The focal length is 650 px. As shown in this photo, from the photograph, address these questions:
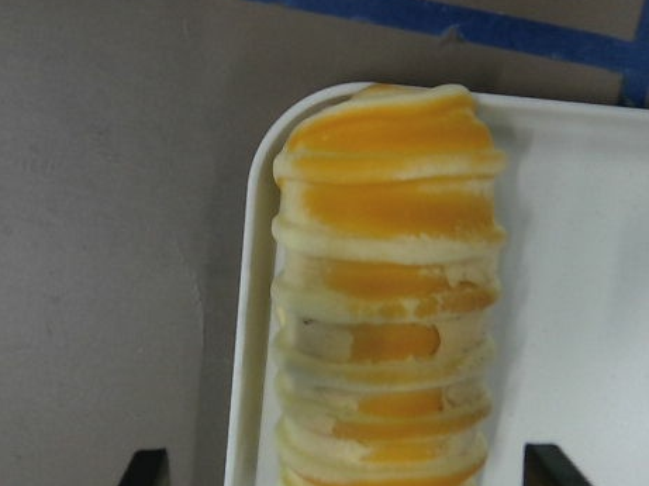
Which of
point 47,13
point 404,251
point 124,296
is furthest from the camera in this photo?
point 124,296

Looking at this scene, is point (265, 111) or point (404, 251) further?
point (265, 111)

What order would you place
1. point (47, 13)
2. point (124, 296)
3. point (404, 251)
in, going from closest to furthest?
point (404, 251), point (47, 13), point (124, 296)

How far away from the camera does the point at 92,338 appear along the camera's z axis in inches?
8.56

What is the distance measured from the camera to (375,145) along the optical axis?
0.171m

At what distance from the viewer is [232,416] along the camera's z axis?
21.9 cm

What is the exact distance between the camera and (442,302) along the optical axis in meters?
0.177

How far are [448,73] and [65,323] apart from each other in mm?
149

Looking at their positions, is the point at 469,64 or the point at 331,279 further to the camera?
the point at 469,64

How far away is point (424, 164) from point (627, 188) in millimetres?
83

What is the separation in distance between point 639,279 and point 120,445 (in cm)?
18.5

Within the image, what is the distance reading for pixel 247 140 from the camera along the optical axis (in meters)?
0.206

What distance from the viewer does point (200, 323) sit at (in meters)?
0.219

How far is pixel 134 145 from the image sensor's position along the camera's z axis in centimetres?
20.4

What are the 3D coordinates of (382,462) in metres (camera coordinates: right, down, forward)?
(0.016, 0.061, 0.184)

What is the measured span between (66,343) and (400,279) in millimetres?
118

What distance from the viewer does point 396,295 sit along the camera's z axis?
17.4cm

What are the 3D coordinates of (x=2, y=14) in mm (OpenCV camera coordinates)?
(-98, -69, 193)

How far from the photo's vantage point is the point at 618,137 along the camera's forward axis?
0.687 ft

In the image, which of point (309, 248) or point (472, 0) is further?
point (472, 0)

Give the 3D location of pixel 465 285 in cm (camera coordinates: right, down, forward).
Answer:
(3.8, 1.1, 18.0)

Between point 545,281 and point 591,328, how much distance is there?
2.4cm

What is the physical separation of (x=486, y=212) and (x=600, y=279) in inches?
2.47
